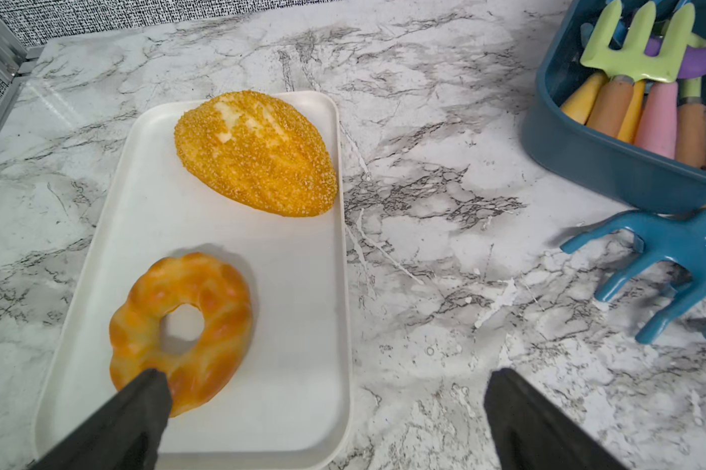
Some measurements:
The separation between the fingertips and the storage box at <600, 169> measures 27.9 cm.
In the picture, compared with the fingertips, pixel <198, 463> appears lower.
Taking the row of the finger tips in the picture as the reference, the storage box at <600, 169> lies above it.
